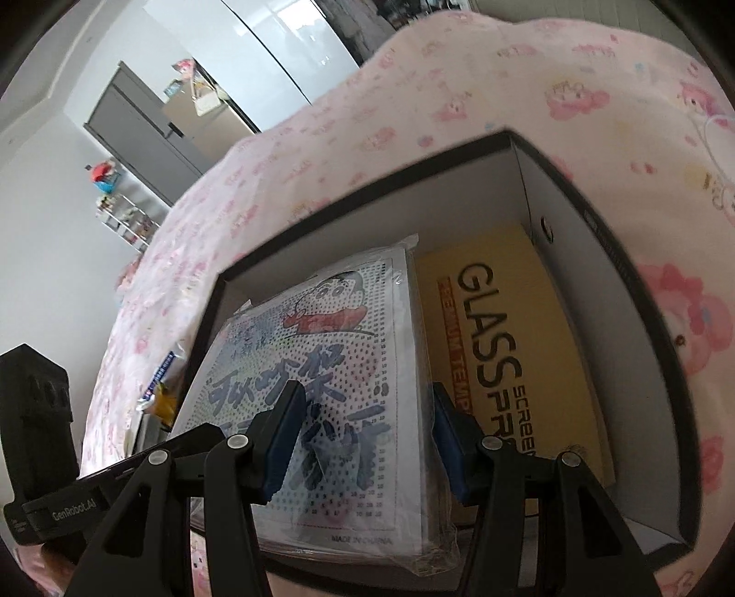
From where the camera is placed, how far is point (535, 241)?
19.6 cm

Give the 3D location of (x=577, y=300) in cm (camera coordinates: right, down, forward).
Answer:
(13.7, -0.9, 14.4)

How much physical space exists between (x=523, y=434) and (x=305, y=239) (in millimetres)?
216

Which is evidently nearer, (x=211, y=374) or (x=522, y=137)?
(x=522, y=137)

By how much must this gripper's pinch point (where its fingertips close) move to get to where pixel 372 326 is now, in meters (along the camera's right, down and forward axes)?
(0.003, -0.031, 0.006)

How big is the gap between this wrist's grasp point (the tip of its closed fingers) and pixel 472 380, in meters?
0.08

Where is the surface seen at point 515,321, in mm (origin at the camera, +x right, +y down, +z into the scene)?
(101, 4, 169)

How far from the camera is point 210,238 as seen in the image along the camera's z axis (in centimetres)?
60.9

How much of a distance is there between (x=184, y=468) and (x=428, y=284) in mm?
203

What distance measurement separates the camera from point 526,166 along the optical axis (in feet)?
0.49

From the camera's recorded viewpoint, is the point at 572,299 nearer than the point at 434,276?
Yes

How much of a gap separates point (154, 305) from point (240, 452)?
0.78m

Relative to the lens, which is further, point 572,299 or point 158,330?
point 158,330

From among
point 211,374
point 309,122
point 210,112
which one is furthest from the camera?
point 210,112

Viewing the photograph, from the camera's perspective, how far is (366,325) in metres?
0.14

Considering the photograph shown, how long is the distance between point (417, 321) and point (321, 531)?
9.9 centimetres

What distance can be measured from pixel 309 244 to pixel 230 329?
0.10m

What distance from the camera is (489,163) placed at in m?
0.16

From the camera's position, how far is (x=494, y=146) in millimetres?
155

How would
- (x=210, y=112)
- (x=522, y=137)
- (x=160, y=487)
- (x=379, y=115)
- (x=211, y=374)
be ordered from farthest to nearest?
(x=210, y=112)
(x=379, y=115)
(x=211, y=374)
(x=522, y=137)
(x=160, y=487)

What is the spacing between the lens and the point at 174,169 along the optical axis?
2060 mm

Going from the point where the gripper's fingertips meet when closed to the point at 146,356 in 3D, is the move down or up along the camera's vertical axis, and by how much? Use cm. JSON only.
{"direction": "down", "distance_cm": 5.5}

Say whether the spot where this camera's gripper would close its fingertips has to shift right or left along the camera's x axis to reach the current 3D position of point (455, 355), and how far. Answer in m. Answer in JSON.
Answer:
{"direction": "right", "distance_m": 0.060}

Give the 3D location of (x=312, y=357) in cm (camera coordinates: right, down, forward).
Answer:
(-2.6, 2.2, 14.2)

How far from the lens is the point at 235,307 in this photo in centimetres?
27.6

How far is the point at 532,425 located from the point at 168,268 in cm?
96.6

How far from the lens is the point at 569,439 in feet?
0.38
